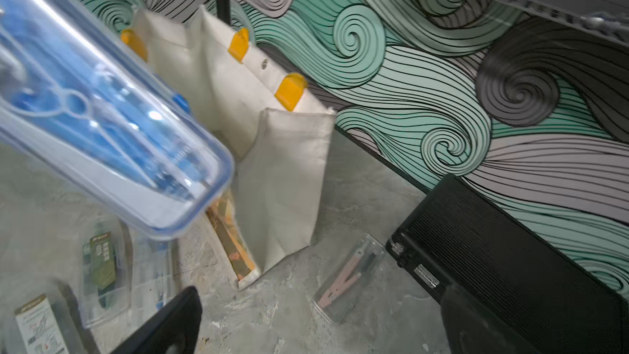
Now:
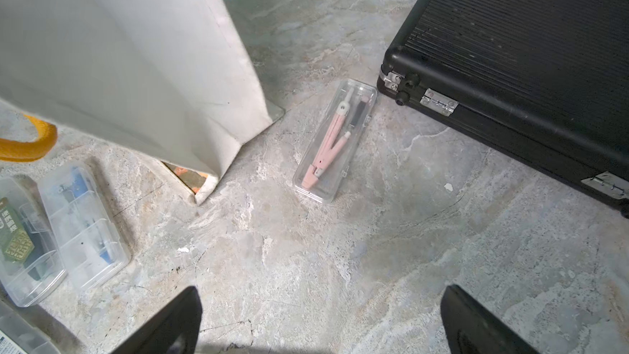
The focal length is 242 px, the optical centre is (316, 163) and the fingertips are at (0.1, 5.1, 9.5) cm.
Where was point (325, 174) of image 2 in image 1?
[337, 301]
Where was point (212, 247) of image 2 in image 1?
[238, 330]
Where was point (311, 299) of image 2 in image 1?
out of view
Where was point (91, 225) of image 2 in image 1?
[159, 278]
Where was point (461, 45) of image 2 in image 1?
[445, 243]
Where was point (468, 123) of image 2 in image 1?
[444, 299]
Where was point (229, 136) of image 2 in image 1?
[279, 246]
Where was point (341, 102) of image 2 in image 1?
[358, 249]
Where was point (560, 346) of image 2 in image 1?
out of view
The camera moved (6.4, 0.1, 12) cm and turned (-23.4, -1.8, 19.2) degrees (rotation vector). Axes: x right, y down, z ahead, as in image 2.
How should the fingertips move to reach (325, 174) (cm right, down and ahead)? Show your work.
Same point in image 1: (337, 301)
Lens distortion: small, but non-square pixels can throw off triangulation
Depth by eye ≈ 26.4 cm
Right of the camera = (x - centre x) × depth / focal length = (325 - 316) × 26.4 / 242 = 1.0 cm
Down from the camera = (y - centre y) × depth / focal length = (174 - 163) × 26.4 / 242 = 1.2 cm
Offset = (right, down, depth) - fingertips = (1.0, 1.2, 26.4) - (0.1, 5.1, 9.5) = (0.9, -3.9, 16.9) cm
Would closing now pinch that exact spot? no
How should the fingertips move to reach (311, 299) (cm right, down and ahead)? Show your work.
Same point in image 1: out of view, so can't triangulate
Depth by eye ≈ 22.2 cm
Right of the camera ≈ -0.4 cm
Down from the camera ≈ 11.6 cm
Offset = (right, down, depth) - fingertips = (-0.4, 11.6, 22.2) - (0.1, 5.1, 9.5) = (-0.5, 6.5, 12.7) cm
Would closing now pinch that exact spot? no
